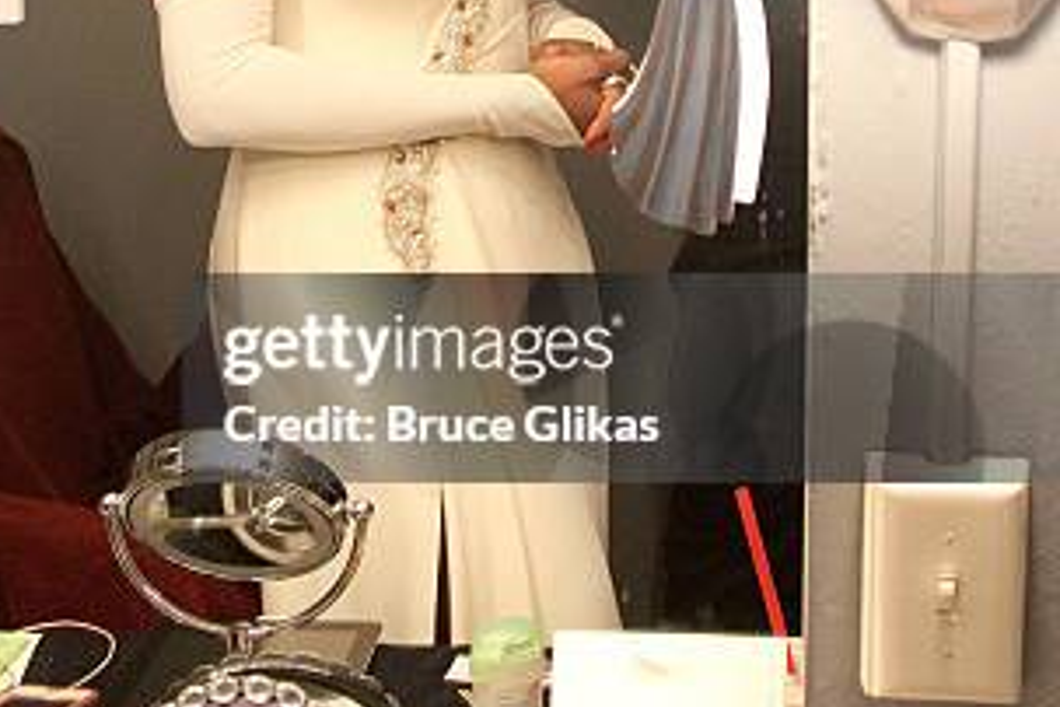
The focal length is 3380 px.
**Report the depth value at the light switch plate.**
1.63 metres.

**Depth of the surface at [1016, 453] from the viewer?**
1.64 metres.

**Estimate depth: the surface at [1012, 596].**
1.63 metres.

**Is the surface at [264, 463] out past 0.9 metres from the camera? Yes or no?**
Yes.

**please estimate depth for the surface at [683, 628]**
1.67 metres.

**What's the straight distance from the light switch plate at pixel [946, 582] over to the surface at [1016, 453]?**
0.07 metres.

